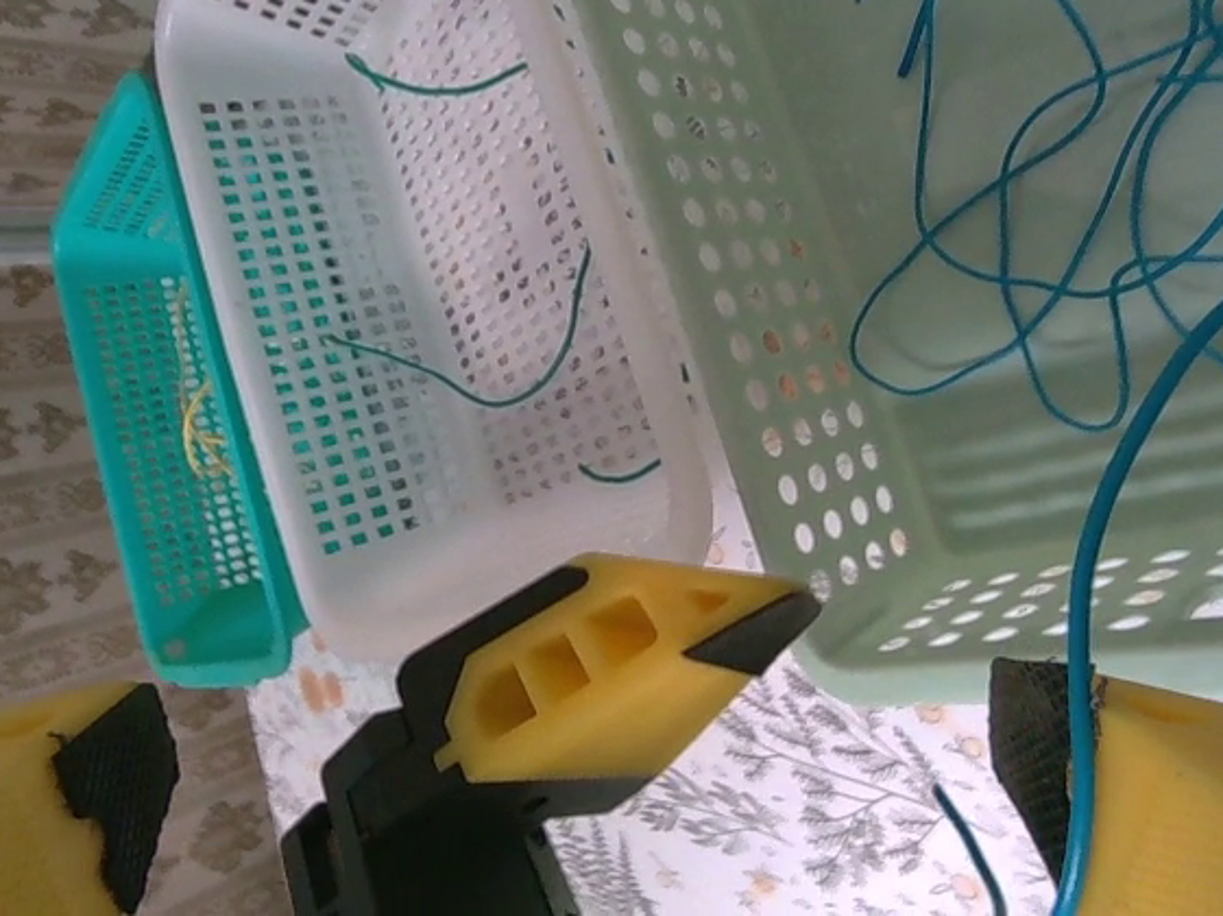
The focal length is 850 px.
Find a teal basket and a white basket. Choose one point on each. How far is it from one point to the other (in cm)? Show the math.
Teal basket: pixel (116, 371), depth ~ 64.4 cm
White basket: pixel (421, 155), depth ~ 46.2 cm
Difference in the image plane ~ 28.9 cm
Depth difference = 64.4 - 46.2 = 18.2 cm
Straight-line distance = sqrt(difference in the image plane**2 + depth difference**2) = sqrt(28.9**2 + 18.2**2) = 34.2 cm
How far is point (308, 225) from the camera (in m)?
0.45
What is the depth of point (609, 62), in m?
0.25
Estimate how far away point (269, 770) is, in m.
0.77
